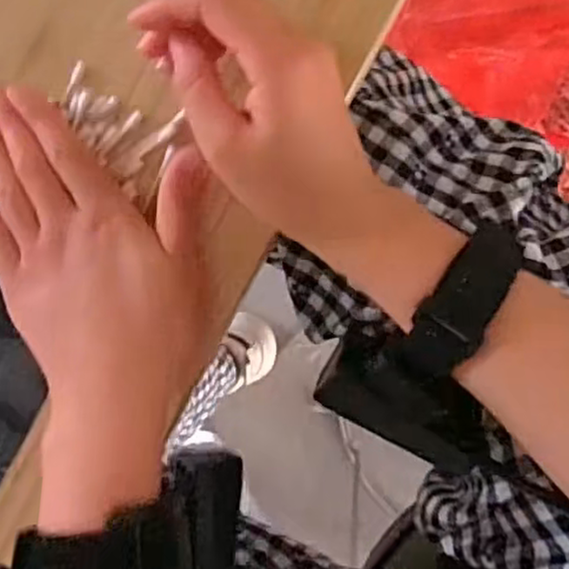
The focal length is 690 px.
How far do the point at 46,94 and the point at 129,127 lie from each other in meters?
0.047

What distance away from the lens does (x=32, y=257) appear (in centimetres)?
33.5

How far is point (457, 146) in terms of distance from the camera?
1.159 feet

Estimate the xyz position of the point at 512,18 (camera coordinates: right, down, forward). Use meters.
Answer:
(0.229, -0.267, 0.655)

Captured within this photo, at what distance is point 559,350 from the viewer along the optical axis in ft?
0.998

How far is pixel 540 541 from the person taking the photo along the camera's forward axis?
36.2cm

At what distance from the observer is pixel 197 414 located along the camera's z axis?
736mm

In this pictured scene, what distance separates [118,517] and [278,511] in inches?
28.21

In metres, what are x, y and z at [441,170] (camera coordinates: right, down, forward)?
(0.080, -0.059, 0.348)

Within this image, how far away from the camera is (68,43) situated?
1.090 feet

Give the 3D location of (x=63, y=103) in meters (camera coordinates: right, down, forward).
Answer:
(-0.113, -0.093, 0.336)

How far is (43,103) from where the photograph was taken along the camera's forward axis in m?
0.334

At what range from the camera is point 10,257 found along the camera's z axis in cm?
34.0

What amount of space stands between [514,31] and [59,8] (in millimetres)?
496

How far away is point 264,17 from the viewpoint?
0.819ft
